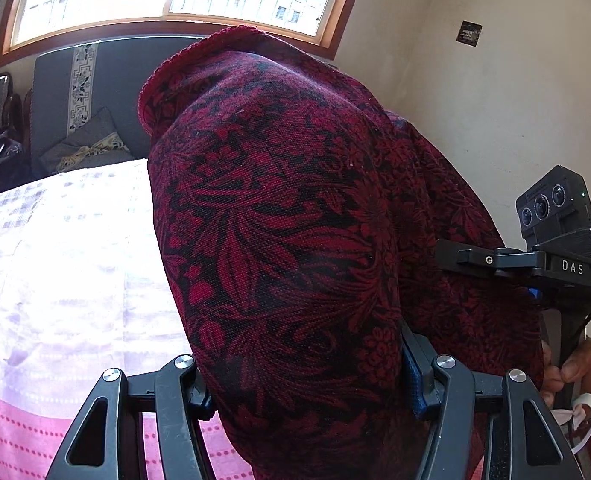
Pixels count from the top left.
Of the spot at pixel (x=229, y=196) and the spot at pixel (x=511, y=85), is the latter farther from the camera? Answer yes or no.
Yes.
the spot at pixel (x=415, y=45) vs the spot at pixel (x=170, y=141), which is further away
The spot at pixel (x=415, y=45).
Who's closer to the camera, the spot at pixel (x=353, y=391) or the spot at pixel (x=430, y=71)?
The spot at pixel (x=353, y=391).
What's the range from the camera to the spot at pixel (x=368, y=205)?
Approximately 0.082 m.
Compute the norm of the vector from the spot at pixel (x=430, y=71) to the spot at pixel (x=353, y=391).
Approximately 2.057 m.
